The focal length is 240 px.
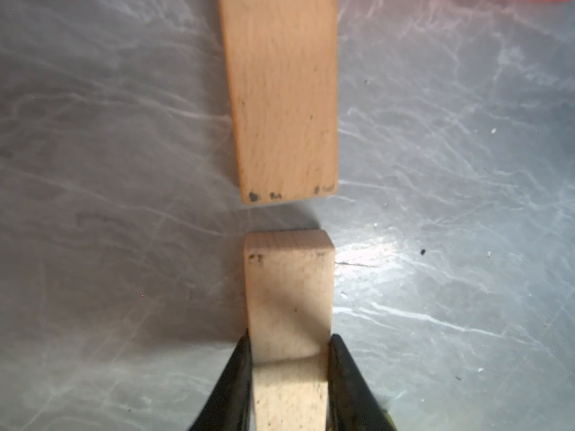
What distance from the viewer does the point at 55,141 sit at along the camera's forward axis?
70 mm

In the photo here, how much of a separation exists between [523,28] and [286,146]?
0.308 feet

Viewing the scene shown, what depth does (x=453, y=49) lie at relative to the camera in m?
0.080

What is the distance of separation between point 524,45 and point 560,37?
0.015 meters

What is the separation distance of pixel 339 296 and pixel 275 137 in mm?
68

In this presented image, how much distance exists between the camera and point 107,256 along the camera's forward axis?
8.3 cm

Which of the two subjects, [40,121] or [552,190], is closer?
[40,121]

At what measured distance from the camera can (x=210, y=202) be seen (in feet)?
0.270

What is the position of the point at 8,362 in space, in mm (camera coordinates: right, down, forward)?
(-99, 49, 88)

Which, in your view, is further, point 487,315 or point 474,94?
point 487,315

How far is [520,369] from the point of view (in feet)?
0.455

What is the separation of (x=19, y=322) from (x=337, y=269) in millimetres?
114

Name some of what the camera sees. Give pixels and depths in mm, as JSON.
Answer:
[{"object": "plain tan block", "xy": [288, 299], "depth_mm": 88}]

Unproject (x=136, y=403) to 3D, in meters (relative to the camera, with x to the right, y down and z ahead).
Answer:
(-0.062, 0.073, 0.102)

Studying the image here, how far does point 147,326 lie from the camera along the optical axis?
0.092 metres

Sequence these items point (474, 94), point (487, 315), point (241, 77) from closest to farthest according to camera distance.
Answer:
point (241, 77) → point (474, 94) → point (487, 315)

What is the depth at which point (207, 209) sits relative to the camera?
3.27 inches

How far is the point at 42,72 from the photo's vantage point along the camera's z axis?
65mm
